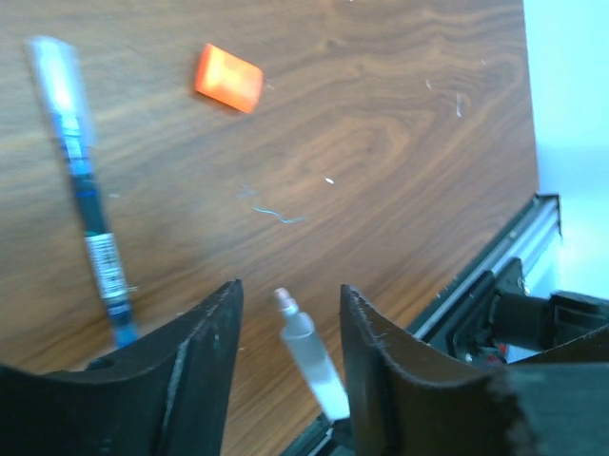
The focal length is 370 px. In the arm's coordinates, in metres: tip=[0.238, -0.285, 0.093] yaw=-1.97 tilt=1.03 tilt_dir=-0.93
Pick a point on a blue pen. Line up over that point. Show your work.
Blue pen: at (53, 56)
Going straight down, the gripper lands at: (201, 272)
Gap right in the picture: about -0.071 m
Gap up in the picture: about 0.096 m
Picture right, in the arm's axes = (cos(yaw), sin(yaw)) = (cos(-1.97), sin(-1.97)) = (-0.389, -0.921)
Picture up, in the arm's axes = (-sin(yaw), cos(yaw)) = (0.921, -0.389)
Move = gap right * picture right + gap up * picture up = -0.071 * (-0.389, -0.921) + 0.096 * (0.921, -0.389) = (0.116, 0.028) m
Goal = tip + move = (0.238, -0.285) + (0.116, 0.028) = (0.354, -0.257) m
Length of the move = sqrt(0.116^2 + 0.028^2) = 0.119 m
Lined up to begin with (within 0.02 m)? 0.119 >= 0.02, so no
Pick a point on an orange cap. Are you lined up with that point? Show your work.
Orange cap: at (229, 80)
Going straight down, the gripper lands at: (201, 272)
Gap right in the picture: about 0.007 m
Gap up in the picture: about 0.105 m
Picture right, in the arm's axes = (cos(yaw), sin(yaw)) = (cos(-1.97), sin(-1.97)) = (-0.389, -0.921)
Picture up, in the arm's axes = (-sin(yaw), cos(yaw)) = (0.921, -0.389)
Move = gap right * picture right + gap up * picture up = 0.007 * (-0.389, -0.921) + 0.105 * (0.921, -0.389) = (0.094, -0.047) m
Goal = tip + move = (0.238, -0.285) + (0.094, -0.047) = (0.332, -0.332) m
Length of the move = sqrt(0.094^2 + (-0.047)^2) = 0.105 m
Lined up (within 0.02 m)? 0.105 >= 0.02, so no
